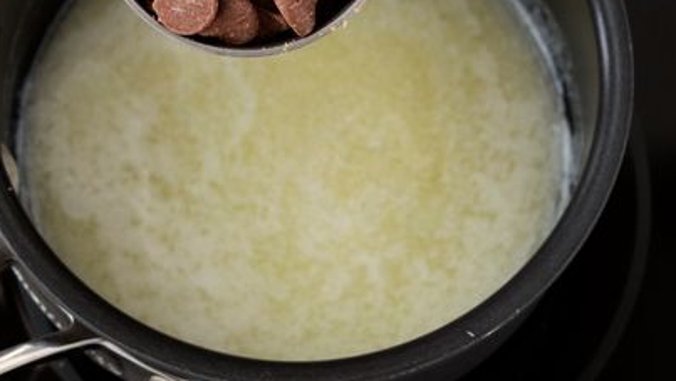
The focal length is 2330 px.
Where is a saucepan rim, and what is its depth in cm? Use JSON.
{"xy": [349, 366], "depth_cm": 53.2}
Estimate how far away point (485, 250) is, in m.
0.60
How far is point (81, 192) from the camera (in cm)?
60.8
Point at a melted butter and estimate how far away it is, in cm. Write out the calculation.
Location: (302, 167)
Endpoints: (26, 197), (564, 136)
Size in the image = sqrt((564 - 26)**2 + (197 - 136)**2) = 541 px
True size ~ 14.1 cm
Depth = focal length * true size / size in the image = 2330 * 14.1 / 541 = 60.7 cm
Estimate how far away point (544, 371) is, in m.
0.63
